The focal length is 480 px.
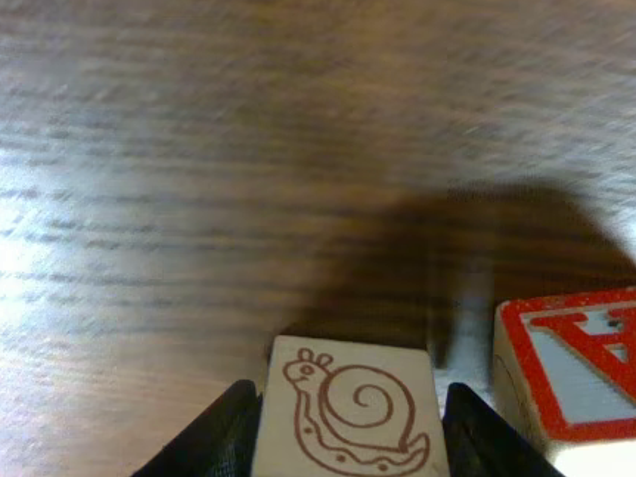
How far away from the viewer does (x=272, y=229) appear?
0.082 metres

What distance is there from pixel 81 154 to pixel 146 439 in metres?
0.072

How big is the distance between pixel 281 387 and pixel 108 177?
4.5cm

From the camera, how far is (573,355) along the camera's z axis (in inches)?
2.95

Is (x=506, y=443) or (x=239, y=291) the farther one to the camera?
(x=239, y=291)

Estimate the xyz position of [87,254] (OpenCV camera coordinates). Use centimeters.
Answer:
(-4.1, 0.3, 8.7)

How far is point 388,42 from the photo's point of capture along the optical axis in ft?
0.210

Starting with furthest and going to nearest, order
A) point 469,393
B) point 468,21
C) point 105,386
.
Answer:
point 105,386
point 469,393
point 468,21

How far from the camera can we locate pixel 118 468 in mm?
124

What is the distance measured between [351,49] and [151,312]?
6.1 cm

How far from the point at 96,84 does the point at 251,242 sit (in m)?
0.033

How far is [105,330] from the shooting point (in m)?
0.097

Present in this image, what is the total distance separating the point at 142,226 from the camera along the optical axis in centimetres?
8.3

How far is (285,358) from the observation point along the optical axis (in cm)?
8.9

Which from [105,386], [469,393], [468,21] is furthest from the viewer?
[105,386]

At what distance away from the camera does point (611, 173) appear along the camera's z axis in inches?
2.83

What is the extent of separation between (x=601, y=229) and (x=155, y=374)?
9.1cm

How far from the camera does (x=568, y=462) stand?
0.066 m

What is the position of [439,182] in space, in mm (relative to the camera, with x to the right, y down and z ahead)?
(19, -9, 75)

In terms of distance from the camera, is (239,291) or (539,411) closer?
(539,411)

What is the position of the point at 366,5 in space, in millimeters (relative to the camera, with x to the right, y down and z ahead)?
(6, -31, 62)
